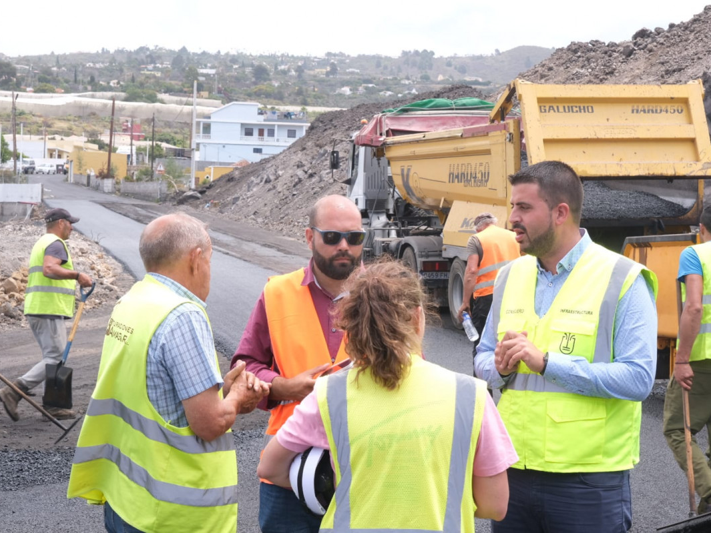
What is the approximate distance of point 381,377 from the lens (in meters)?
2.15

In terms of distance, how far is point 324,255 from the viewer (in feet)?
10.5

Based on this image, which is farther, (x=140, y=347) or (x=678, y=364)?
(x=678, y=364)

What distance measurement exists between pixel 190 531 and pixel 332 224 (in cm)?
122

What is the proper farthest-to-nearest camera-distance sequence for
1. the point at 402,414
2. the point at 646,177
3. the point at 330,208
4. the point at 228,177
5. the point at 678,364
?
the point at 228,177 → the point at 646,177 → the point at 678,364 → the point at 330,208 → the point at 402,414

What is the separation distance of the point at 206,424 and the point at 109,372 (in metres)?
0.40

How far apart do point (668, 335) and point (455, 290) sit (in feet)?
15.0

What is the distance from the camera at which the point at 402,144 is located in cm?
1336

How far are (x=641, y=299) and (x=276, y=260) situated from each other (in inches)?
697

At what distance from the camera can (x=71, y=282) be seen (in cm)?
752

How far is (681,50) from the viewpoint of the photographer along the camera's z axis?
20.6m

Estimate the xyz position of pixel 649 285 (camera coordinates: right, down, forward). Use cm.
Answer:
(104, 7, 294)

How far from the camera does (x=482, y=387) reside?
7.17ft

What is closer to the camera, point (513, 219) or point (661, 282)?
point (513, 219)

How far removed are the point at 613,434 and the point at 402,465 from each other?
3.44ft

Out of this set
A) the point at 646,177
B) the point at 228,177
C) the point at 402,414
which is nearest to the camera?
the point at 402,414

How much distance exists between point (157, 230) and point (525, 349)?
4.35 feet

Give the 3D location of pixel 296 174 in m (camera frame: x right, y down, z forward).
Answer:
(-2.57, -4.03, 36.52)

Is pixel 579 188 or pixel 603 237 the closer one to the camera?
pixel 579 188

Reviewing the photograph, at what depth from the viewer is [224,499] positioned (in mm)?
2815

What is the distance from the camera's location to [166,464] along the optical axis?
2.72 m

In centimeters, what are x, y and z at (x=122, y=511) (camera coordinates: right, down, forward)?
(-78, 82, 280)

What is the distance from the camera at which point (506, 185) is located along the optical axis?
395 inches
